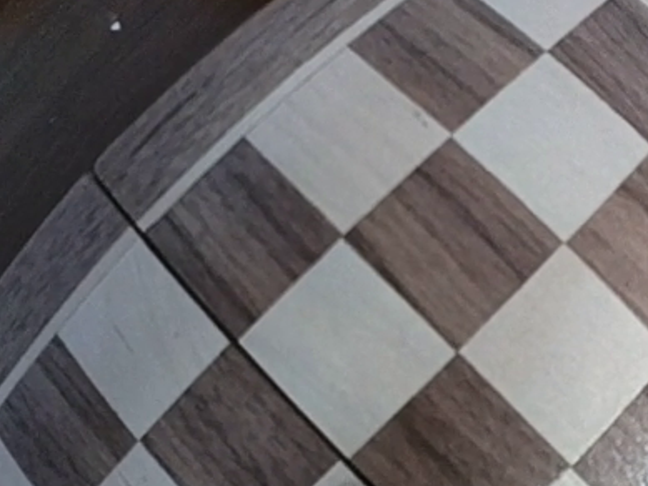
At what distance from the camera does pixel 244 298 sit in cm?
10.8

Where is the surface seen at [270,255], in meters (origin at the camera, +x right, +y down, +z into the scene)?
(-0.010, 0.002, 0.109)

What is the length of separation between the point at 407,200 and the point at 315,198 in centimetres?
1.8

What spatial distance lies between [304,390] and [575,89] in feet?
0.271

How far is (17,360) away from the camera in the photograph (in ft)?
0.376

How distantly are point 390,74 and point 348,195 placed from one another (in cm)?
2.8

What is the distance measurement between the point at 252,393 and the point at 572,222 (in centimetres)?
7.0

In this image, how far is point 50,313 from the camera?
115 mm

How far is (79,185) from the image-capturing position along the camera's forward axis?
12.1 centimetres

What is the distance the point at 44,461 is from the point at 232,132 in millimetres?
83

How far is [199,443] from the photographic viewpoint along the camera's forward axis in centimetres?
10.3

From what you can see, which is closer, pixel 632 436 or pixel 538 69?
pixel 632 436

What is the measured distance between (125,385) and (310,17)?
0.088 metres

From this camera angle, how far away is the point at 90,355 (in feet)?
0.365

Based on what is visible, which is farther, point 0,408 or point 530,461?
point 0,408

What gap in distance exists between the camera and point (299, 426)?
100 mm

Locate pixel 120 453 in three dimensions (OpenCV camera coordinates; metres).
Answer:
(-0.043, 0.042, 0.105)

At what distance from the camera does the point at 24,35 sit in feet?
0.562

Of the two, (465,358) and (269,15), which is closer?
(465,358)

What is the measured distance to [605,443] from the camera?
90 millimetres

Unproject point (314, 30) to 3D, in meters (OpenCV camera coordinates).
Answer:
(-0.003, -0.047, 0.119)
